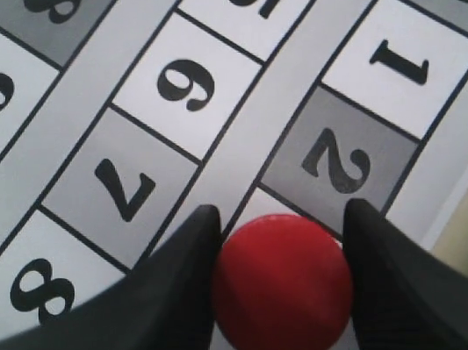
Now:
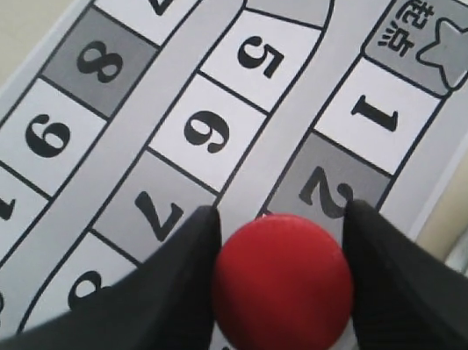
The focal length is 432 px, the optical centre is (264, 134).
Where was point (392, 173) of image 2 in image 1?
[421, 137]
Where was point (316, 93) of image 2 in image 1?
[325, 37]
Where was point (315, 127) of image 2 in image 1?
[323, 80]
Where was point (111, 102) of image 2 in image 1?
[65, 47]
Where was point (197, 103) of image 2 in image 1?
[173, 50]
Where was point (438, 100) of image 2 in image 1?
out of view
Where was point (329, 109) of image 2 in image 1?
[341, 57]
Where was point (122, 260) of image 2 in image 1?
[78, 245]
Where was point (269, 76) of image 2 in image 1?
[265, 16]
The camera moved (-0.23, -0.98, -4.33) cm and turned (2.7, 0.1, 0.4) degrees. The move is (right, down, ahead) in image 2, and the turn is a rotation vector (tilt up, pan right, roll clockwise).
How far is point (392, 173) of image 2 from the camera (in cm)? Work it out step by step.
In image 1: (421, 137)
Lens distortion: small
Without the rotation = (421, 137) rotated by (-2.7, -0.1, -0.4) degrees = (420, 156)
Shift in x = 420 - 392 = 28 px
Pixels from centre = 420 - 264 = 156 px
Depth = (focal length × move right - pixels from centre × move ahead) / shift = (432 × (-0.23) - 156 × (-4.33)) / 28 = (-99.36 - (-675.48)) / 28 = 576.12 / 28 = 20.6 cm
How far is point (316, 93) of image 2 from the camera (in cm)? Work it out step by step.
In image 1: (325, 37)
Lens distortion: small
Without the rotation = (325, 37) rotated by (-2.7, -0.1, -0.4) degrees = (323, 58)
Shift in y = 58 - 93 = -35 px
Pixels from centre = 58 - 134 = -76 px
Depth = (focal length × move down - pixels from centre × move ahead) / shift = (432 × (-0.98) - (-76) × (-4.33)) / (-35) = (-423.36 - 329.08) / (-35) = -752.44 / (-35) = 21.5 cm
